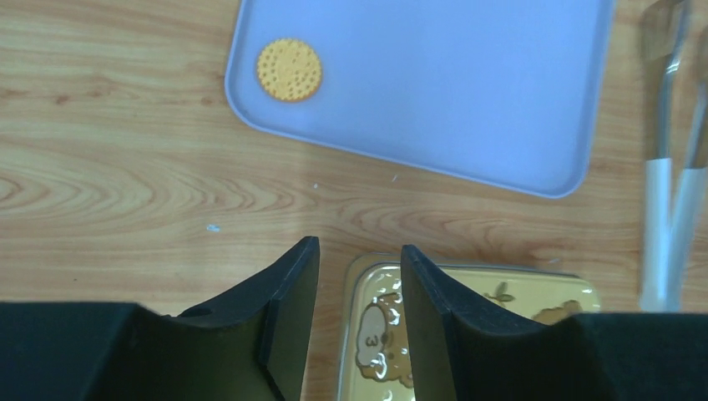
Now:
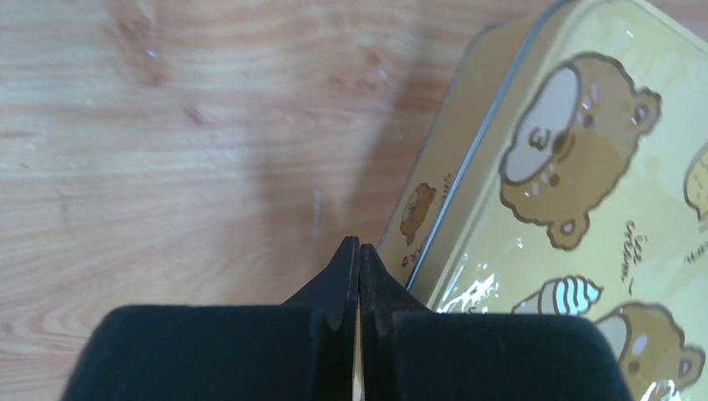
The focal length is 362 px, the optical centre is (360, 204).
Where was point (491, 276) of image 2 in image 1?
out of view
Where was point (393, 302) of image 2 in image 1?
on the gripper
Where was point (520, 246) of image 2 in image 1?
out of view
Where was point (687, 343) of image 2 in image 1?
out of view
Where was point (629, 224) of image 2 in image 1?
out of view
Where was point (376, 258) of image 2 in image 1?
on the gripper
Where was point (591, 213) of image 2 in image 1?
out of view
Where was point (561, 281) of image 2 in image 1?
out of view
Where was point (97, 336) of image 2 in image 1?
on the gripper
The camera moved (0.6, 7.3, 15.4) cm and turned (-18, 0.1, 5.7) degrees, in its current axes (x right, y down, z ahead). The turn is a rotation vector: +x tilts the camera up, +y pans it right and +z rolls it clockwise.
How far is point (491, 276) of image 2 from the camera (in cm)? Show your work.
Same point in image 1: out of view, so can't triangulate
Depth by eye ≈ 12.7 cm
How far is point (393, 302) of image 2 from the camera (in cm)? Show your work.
Same point in image 1: it moves with the camera, so can't triangulate
Depth by eye ≈ 8.5 cm
